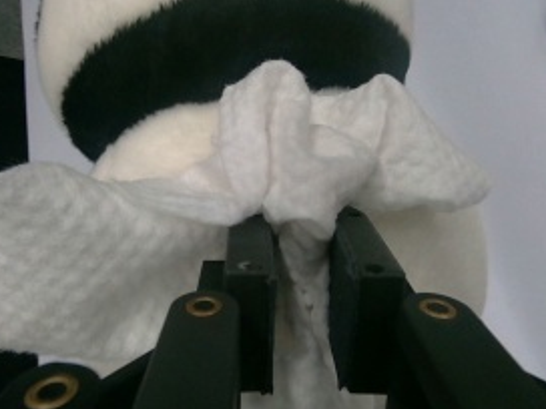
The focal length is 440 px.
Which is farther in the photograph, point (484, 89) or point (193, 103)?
point (484, 89)

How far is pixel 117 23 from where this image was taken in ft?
0.423

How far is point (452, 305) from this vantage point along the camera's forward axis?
2.76 inches

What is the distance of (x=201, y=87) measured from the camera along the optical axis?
4.81 inches

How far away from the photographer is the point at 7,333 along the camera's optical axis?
8.6cm

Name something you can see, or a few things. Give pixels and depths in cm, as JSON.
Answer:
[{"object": "bunched white wipe", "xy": [127, 243], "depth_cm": 8.7}]

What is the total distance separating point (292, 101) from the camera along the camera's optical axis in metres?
0.092

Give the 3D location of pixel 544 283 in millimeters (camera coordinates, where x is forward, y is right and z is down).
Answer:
(212, 128, 38)

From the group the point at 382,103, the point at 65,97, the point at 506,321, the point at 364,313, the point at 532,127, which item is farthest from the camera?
the point at 532,127

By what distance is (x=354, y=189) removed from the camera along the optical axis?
9.6 cm

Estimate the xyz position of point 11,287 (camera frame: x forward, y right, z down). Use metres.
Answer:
(0.083, -0.052, 0.016)

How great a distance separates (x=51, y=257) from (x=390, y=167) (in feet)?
0.243

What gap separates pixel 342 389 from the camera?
0.080m

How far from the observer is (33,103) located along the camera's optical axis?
0.795 feet

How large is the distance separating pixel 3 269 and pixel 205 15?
0.288 feet

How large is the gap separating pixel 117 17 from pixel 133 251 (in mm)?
80

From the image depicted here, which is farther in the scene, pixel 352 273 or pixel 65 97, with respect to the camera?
pixel 65 97

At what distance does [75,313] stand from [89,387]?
3.8 cm
